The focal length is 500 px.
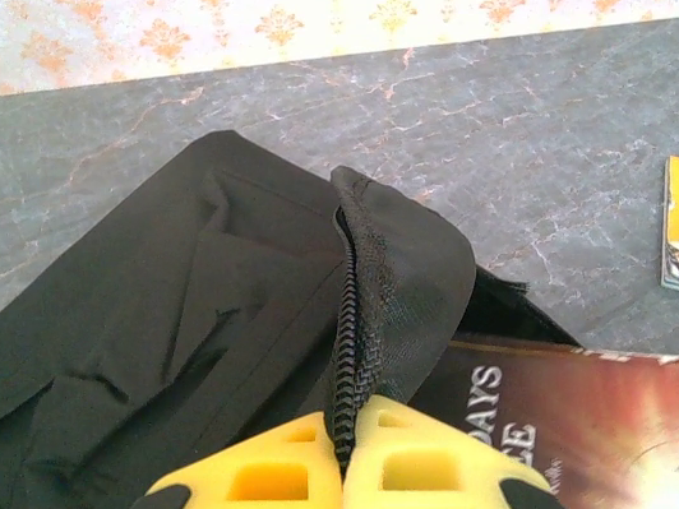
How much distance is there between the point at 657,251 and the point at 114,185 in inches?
21.41

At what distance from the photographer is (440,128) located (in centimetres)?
55.9

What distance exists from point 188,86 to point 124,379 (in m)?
0.41

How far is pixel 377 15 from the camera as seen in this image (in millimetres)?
616

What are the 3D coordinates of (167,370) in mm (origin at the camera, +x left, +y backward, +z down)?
(110, -323, 74)

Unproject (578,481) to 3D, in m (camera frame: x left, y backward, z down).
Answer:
(-0.102, -0.216, 0.097)

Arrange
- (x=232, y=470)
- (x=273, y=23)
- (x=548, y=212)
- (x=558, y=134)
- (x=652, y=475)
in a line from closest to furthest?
(x=232, y=470) < (x=652, y=475) < (x=548, y=212) < (x=558, y=134) < (x=273, y=23)

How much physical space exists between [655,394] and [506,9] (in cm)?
56.2

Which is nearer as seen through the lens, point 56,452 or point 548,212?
point 56,452

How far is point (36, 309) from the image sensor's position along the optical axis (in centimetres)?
34.0

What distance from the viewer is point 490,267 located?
46.0 cm

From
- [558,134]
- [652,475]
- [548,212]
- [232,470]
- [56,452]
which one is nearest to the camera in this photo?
[232,470]

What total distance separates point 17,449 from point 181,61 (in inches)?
19.16

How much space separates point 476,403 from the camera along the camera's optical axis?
254mm

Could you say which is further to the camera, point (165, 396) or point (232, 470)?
point (165, 396)

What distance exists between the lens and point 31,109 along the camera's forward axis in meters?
0.60

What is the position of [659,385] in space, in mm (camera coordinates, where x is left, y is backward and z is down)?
(-142, -222, 58)

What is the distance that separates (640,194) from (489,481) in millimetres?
528

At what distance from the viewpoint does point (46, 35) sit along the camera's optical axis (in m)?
0.58

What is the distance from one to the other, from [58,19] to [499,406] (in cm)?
62.0

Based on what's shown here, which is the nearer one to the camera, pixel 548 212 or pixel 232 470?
pixel 232 470

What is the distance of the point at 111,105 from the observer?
1.966 ft

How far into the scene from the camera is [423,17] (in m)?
0.63
